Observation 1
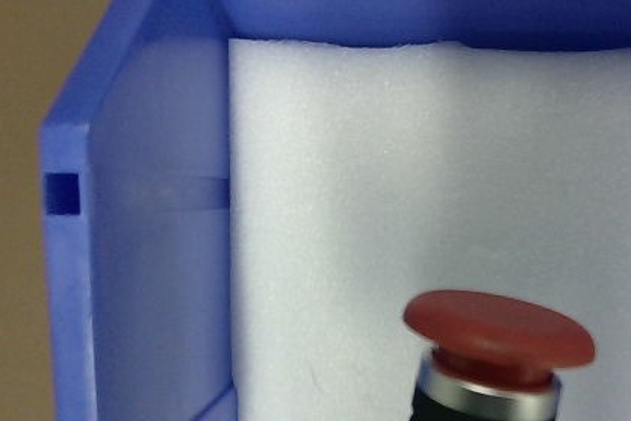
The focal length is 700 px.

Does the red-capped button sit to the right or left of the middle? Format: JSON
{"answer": "right"}
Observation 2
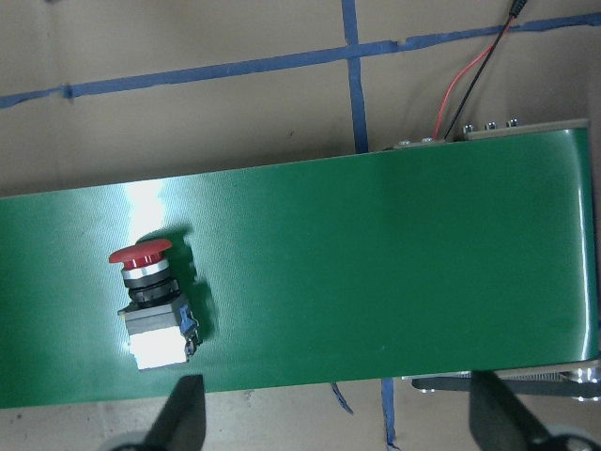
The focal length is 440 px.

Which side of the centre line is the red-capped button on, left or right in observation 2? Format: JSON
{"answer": "left"}
